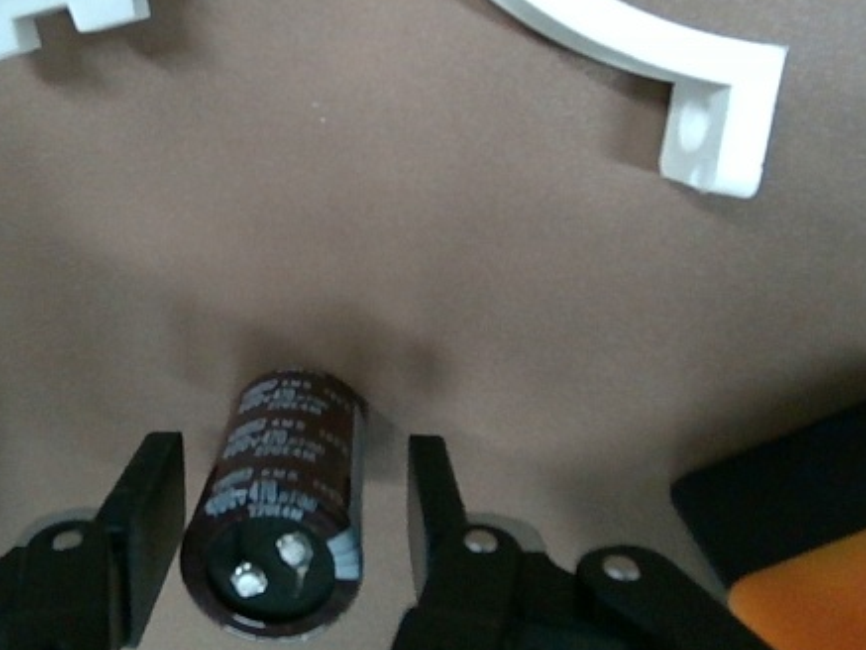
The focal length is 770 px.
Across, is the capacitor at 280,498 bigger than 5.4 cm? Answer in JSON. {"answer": false}
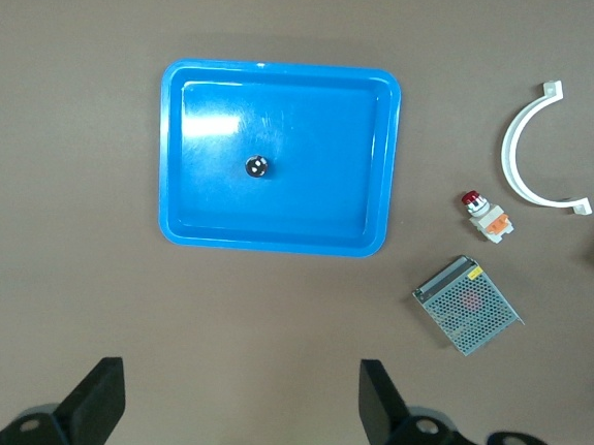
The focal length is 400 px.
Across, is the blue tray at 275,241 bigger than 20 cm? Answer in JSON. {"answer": true}
